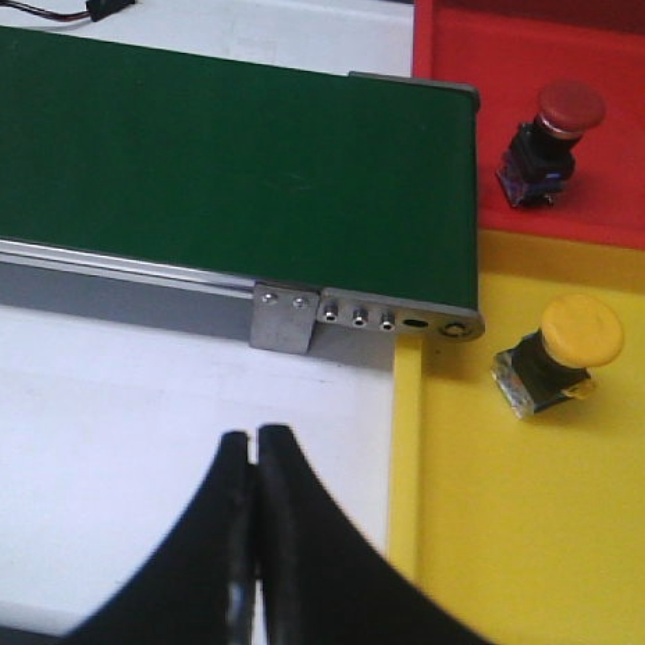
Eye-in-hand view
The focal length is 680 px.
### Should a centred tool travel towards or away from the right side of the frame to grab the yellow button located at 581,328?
Towards.

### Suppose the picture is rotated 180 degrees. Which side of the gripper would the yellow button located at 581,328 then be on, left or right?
Left.

